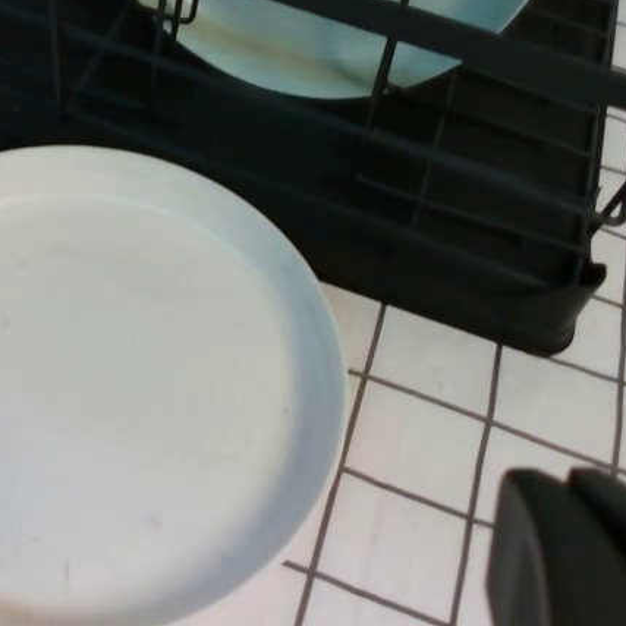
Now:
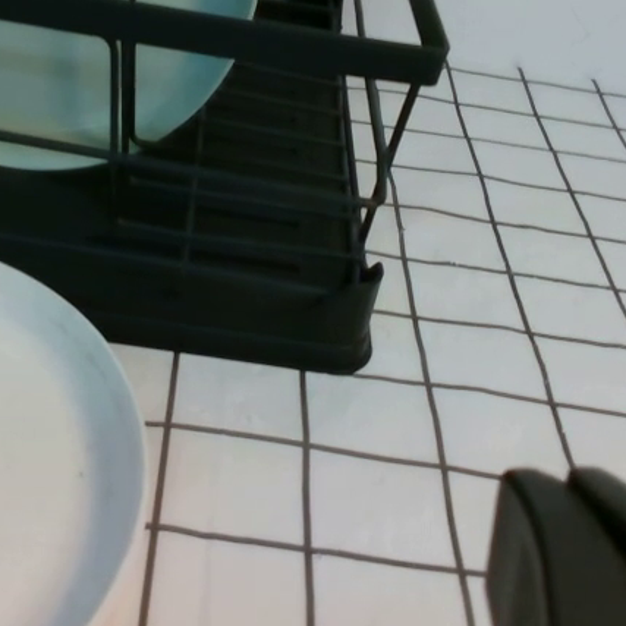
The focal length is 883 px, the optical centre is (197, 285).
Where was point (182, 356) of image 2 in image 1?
[389, 309]
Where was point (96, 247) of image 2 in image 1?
[330, 193]
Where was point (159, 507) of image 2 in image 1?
[346, 451]
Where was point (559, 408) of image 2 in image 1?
out of view
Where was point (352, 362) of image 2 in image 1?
[551, 347]
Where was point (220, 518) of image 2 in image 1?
[397, 472]
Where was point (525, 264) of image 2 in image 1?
out of view
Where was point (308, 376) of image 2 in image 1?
[505, 351]
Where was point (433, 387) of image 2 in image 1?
[625, 386]
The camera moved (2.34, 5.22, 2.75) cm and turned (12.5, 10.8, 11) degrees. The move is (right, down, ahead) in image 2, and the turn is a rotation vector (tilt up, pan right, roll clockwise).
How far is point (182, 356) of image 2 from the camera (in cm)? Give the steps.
In image 1: (389, 309)
Lens distortion: small
Corrected for the turn = (389, 309) rotated by (-12.5, -10.8, -11) degrees = (242, 481)
Disparity in y = 481 - 356 = 125 px
Pixels from centre = 481 - 285 = 196 px
Depth = (focal length × move down - pixels from centre × move ahead) / disparity = (883 × 5.22 - 196 × 2.75) / 125 = (4609.26 - 539) / 125 = 4070.26 / 125 = 32.6 cm
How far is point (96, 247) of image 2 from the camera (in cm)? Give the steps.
In image 1: (330, 193)
Lens distortion: small
Corrected for the turn = (330, 193) rotated by (-12.5, -10.8, -11) degrees = (162, 378)
Disparity in y = 378 - 247 = 131 px
Pixels from centre = 378 - 285 = 93 px
Depth = (focal length × move down - pixels from centre × move ahead) / disparity = (883 × 5.22 - 93 × 2.75) / 131 = (4609.26 - 255.75) / 131 = 4353.51 / 131 = 33.2 cm
